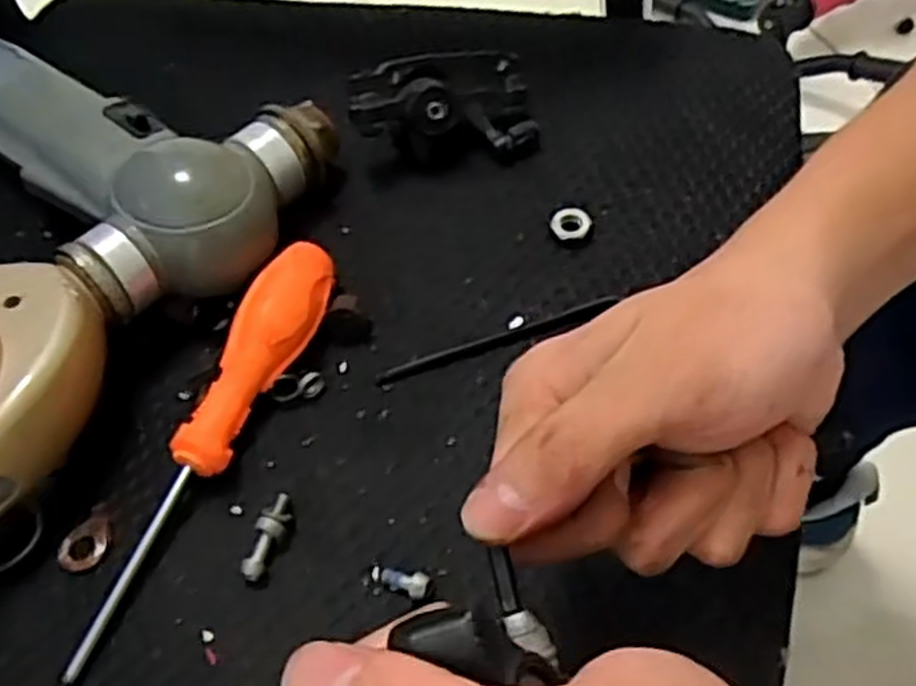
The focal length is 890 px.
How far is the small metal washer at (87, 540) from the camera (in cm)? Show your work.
Endpoints: (59, 566), (109, 520)
True size: about 2.5 cm
Size in pixels = sqrt((109 - 59)^2 + (566 - 520)^2) = 68 px
Depth = focal length * true size / size in pixels = 890 * 2.5 / 68 = 32.7 cm
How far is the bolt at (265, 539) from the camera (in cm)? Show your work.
Endpoints: (289, 496), (243, 579)
True size: about 3.5 cm
Size in pixels = sqrt((289 - 243)^2 + (579 - 496)^2) = 95 px
Depth = focal length * true size / size in pixels = 890 * 3.5 / 95 = 32.8 cm
